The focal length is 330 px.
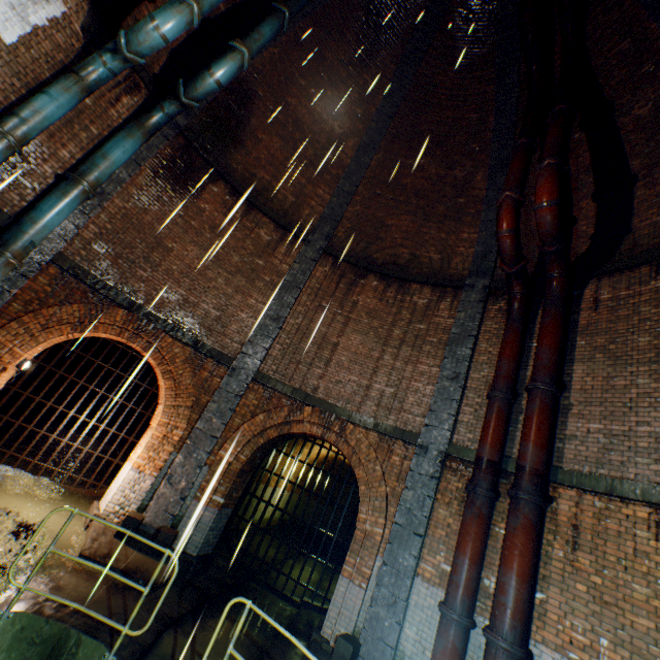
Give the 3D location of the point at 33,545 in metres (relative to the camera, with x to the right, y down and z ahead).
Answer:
(-5.64, 4.09, 6.28)

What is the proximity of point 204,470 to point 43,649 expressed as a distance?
4.19 meters

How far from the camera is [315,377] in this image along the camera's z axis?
31.7 feet

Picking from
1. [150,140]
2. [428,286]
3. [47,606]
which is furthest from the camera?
[428,286]

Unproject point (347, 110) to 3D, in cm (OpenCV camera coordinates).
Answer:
(61, -787, 1185)

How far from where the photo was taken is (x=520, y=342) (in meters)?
7.77

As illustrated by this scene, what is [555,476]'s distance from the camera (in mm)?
6133

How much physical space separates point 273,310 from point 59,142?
6.23m

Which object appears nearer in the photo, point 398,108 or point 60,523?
point 60,523

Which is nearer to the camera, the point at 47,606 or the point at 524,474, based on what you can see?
the point at 47,606

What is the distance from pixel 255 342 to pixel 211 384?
5.37 ft

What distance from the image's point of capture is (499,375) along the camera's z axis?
24.5 ft

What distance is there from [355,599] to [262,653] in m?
1.99

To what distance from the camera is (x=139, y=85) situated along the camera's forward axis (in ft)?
27.8

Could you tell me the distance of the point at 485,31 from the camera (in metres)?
10.4

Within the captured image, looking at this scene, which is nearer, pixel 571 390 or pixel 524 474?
pixel 524 474

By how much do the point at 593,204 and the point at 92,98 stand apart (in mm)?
12780

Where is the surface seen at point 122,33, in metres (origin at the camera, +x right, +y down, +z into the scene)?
(-4.26, -6.08, 6.77)

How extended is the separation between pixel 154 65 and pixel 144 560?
11.9 metres

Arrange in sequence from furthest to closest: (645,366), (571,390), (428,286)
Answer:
(428,286) > (571,390) > (645,366)

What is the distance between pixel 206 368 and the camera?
9.19 m

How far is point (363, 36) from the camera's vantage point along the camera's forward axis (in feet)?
36.2

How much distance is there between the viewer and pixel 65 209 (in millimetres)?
7098
